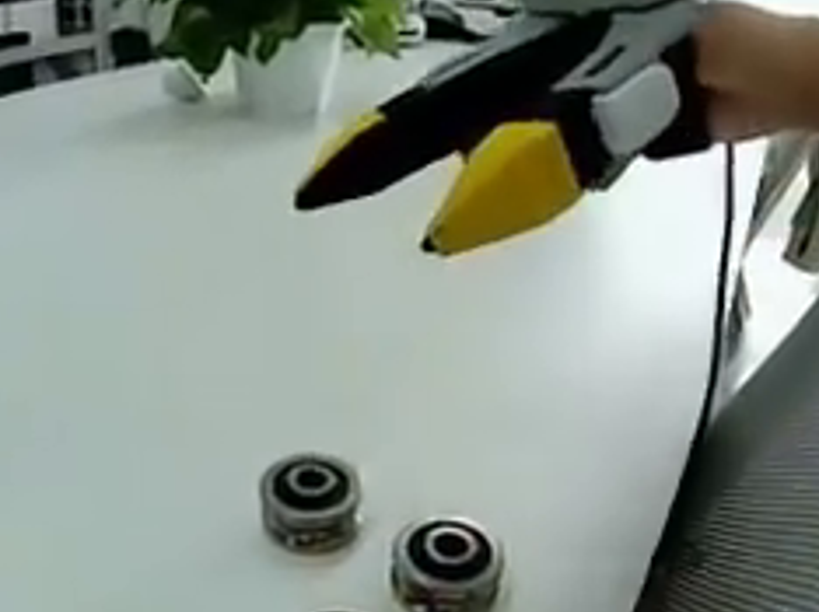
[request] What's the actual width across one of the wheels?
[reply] around 0.039 m
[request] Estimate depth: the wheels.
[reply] around 0.285 m
